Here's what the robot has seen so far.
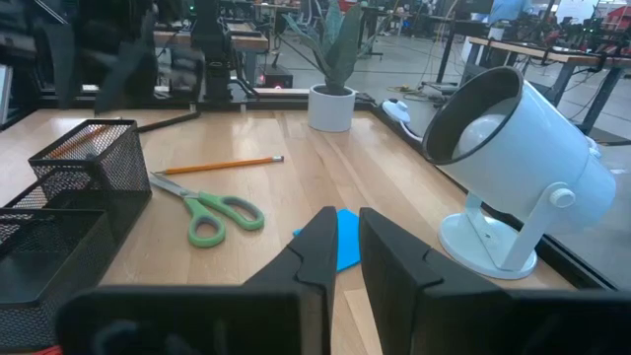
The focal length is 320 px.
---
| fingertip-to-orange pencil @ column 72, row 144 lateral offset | 24.5 cm to the left |
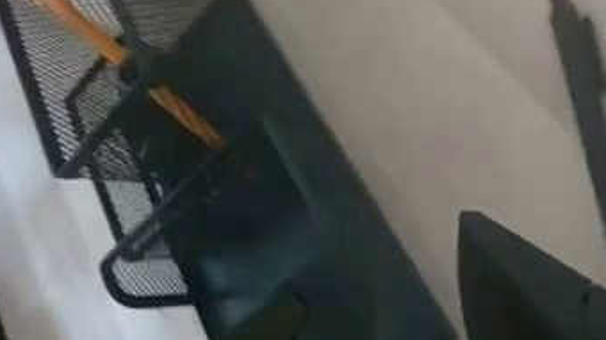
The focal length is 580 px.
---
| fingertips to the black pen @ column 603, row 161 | 11.0 cm |
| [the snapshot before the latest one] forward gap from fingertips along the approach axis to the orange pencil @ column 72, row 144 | 20.0 cm |
